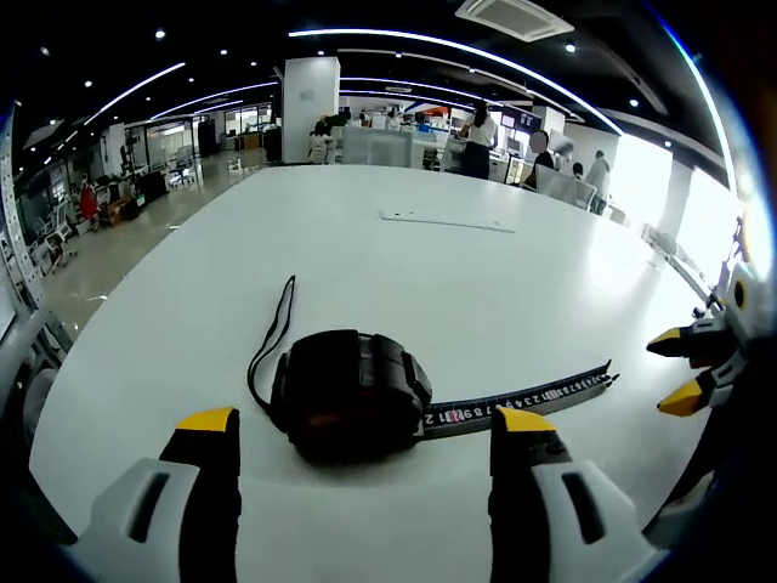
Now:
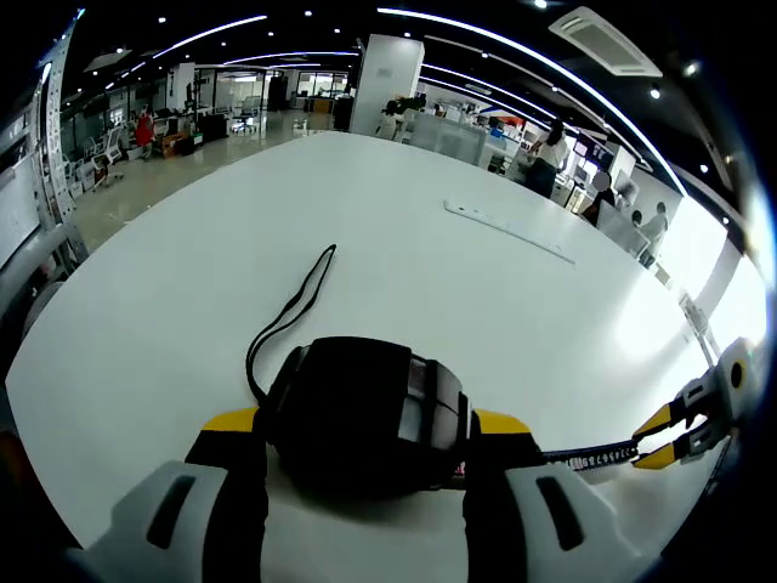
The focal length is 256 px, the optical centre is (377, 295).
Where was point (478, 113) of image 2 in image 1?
[403, 112]
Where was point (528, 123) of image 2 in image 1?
[453, 109]
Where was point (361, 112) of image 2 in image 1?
[290, 139]
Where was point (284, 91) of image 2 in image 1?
[213, 135]
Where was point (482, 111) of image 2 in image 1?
[406, 109]
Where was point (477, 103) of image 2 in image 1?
[400, 103]
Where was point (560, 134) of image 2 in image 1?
[484, 113]
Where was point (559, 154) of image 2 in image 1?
[487, 133]
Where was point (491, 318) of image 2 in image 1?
[441, 300]
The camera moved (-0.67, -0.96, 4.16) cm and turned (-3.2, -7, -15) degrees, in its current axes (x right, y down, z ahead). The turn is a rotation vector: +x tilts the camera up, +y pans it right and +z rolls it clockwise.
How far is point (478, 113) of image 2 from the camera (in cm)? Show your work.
In image 1: (403, 112)
Lens distortion: too large to triangulate
Estimated depth ≈ 469.3 cm
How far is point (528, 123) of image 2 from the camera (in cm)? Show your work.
In image 1: (453, 109)
Lens distortion: too large to triangulate
Estimated depth ≈ 418.0 cm
